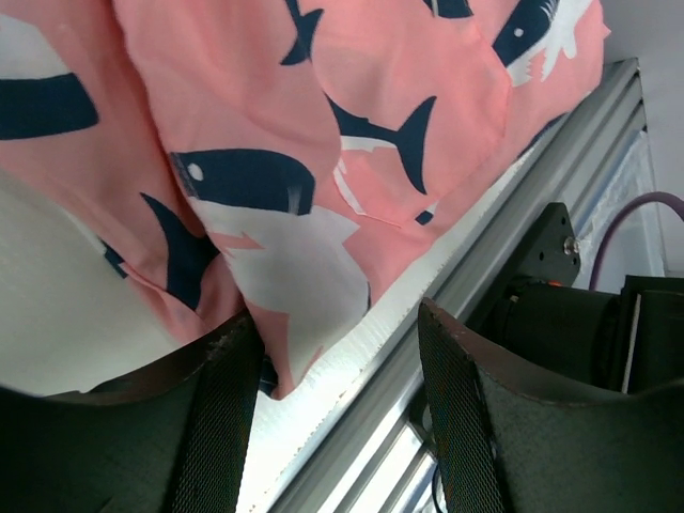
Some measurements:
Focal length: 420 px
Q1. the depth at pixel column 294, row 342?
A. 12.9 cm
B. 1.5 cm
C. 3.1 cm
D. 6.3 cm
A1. A

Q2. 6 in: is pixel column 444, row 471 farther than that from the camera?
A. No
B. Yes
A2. A

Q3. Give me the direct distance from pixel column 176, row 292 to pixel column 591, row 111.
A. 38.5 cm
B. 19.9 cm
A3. A

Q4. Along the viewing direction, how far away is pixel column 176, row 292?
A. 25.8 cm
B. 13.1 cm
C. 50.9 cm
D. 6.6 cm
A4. B

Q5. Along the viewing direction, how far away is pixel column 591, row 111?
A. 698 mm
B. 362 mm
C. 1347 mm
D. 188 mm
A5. B

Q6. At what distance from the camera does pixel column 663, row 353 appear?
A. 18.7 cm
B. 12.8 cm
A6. A

